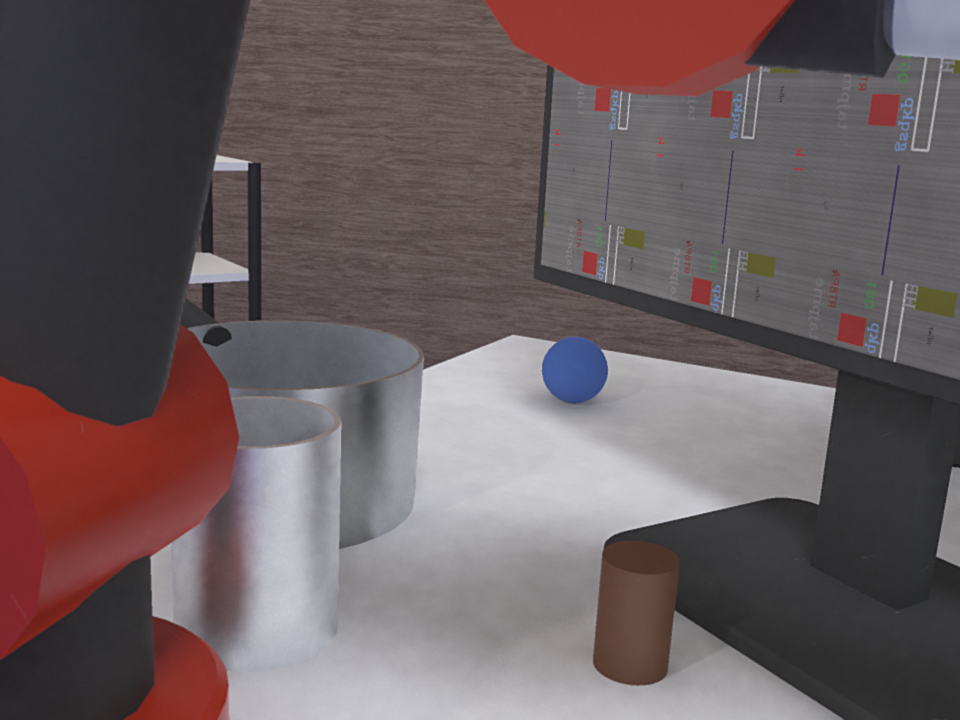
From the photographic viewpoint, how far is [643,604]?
16.92 inches

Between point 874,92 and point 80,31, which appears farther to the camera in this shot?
point 874,92

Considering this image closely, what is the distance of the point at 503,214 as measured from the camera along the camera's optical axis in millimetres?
2853

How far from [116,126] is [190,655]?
8.24 inches

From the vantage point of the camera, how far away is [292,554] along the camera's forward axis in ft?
1.405

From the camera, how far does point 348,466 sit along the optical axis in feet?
1.793

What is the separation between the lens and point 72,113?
26.2cm

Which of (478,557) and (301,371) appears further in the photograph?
(301,371)

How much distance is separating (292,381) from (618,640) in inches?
13.09

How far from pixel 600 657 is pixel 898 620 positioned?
0.515 ft

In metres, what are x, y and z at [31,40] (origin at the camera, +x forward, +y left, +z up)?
(0.257, 0.115, 0.082)

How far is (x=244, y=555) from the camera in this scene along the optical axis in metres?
0.421

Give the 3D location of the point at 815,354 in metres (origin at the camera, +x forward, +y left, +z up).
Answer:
(0.517, -0.174, 0.003)

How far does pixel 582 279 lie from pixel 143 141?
0.436m

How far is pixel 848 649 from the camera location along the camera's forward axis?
46.0 cm

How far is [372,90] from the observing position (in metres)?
2.839

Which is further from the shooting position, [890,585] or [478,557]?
[478,557]
